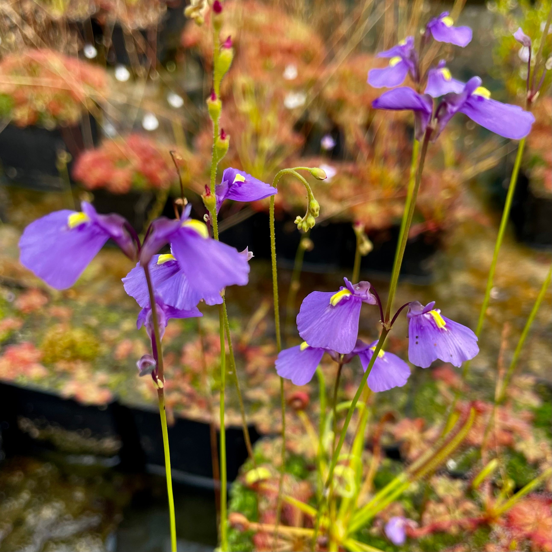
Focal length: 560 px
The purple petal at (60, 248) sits seven centimetres from the camera.
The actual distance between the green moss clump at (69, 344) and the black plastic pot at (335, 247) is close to ten centimetres.
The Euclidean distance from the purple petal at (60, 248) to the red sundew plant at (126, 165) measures fifteen centimetres.
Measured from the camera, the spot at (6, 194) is twenty-four centimetres away.
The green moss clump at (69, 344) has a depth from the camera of seventeen centimetres.
